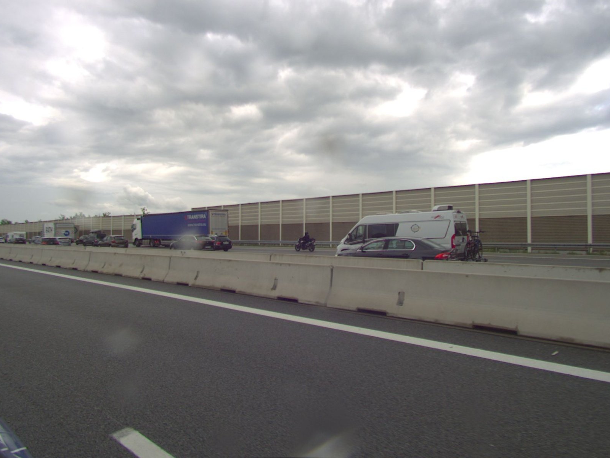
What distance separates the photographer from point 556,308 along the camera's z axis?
5242 mm

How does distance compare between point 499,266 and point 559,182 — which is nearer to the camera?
point 499,266

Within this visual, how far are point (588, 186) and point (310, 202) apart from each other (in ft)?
88.5

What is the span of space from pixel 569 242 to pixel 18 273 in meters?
35.6

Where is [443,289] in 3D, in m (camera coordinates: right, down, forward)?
(2.24, 0.95, 6.26)

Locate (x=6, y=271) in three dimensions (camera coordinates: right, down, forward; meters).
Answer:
(-13.27, 1.83, 16.35)

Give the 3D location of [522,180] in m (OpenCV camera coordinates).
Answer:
(18.11, -3.94, 32.62)

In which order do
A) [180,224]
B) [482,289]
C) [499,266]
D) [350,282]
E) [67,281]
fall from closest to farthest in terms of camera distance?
[482,289] → [350,282] → [499,266] → [67,281] → [180,224]

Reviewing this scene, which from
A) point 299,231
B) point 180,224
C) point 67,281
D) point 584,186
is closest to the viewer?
point 67,281

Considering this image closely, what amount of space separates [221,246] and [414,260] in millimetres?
22984

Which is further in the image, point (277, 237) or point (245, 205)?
point (245, 205)

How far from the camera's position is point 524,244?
30.1 meters

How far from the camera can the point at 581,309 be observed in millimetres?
5138

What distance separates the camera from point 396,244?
49.3 feet

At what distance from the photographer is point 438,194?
1461 inches

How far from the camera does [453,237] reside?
16225 mm

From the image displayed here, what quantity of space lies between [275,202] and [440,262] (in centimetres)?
4074

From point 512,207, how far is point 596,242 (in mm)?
6248

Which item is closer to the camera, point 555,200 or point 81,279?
point 81,279

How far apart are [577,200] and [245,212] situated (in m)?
38.1

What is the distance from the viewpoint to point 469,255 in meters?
12.7

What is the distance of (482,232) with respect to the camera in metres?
16.1

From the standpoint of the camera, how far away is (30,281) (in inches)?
483
